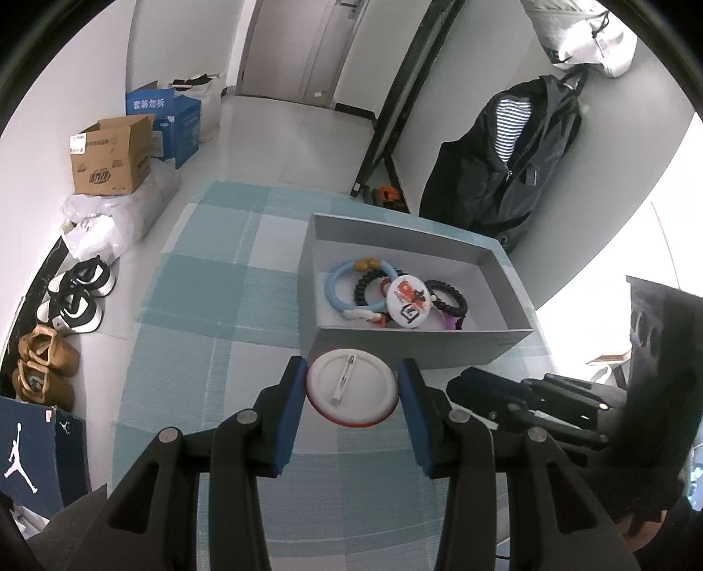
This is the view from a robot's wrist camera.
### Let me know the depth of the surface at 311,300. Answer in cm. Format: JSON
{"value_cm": 15.6}

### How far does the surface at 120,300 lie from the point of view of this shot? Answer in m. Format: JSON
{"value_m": 0.530}

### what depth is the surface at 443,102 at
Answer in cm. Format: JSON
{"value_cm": 84.9}

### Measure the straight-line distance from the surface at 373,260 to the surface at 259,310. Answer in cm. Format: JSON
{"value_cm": 10.3}

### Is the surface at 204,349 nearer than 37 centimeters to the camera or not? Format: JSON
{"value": true}

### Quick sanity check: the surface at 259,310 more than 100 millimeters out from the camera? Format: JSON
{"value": true}

